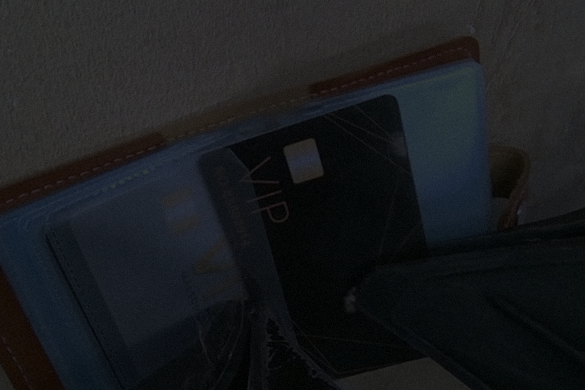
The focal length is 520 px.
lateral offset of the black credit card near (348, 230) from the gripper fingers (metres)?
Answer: 0.028 m to the right.
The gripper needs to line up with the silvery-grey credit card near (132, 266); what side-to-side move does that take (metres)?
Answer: 0.029 m to the left.
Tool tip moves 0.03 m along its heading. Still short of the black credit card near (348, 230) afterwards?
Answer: No.
